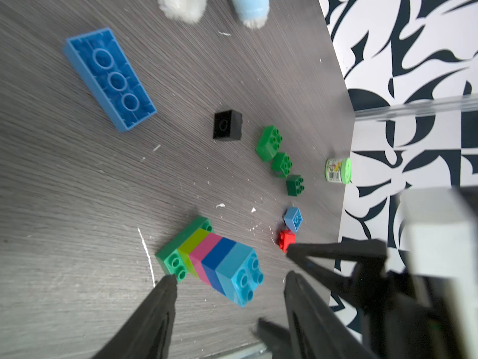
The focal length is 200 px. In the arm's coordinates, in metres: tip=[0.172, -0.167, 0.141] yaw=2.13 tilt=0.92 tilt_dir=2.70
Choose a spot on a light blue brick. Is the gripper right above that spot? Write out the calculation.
Light blue brick: at (238, 272)
Spot straight below the gripper: (123, 229)
Gap right in the image ≈ 0.053 m
Gap up in the image ≈ -0.025 m
Image right, in the arm's axes = (cos(yaw), sin(yaw)) = (cos(2.13), sin(2.13)) = (-0.531, 0.848)
Image up, in the arm's axes = (-sin(yaw), cos(yaw)) = (-0.848, -0.531)
Move = gap right × image right + gap up × image up = 0.053 × (-0.531, 0.848) + (-0.025) × (-0.848, -0.531) = (-0.007, 0.058) m
Target = tip + move = (0.172, -0.167) + (-0.007, 0.058) = (0.165, -0.109) m
Length of the move = √((-0.007)² + 0.058²) = 0.058 m
Lined up (within 0.02 m)? 0.058 ≥ 0.02, so no
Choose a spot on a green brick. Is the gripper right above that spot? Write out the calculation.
Green brick: at (270, 140)
Spot straight below the gripper: (123, 229)
Gap right in the image ≈ 0.213 m
Gap up in the image ≈ 0.093 m
Image right, in the arm's axes = (cos(yaw), sin(yaw)) = (cos(2.13), sin(2.13)) = (-0.531, 0.848)
Image up, in the arm's axes = (-sin(yaw), cos(yaw)) = (-0.848, -0.531)
Move = gap right × image right + gap up × image up = 0.213 × (-0.531, 0.848) + 0.093 × (-0.848, -0.531) = (-0.192, 0.131) m
Target = tip + move = (0.172, -0.167) + (-0.192, 0.131) = (-0.020, -0.036) m
Length of the move = √((-0.192)² + 0.131²) = 0.232 m
Lined up (within 0.02 m)? 0.232 ≥ 0.02, so no
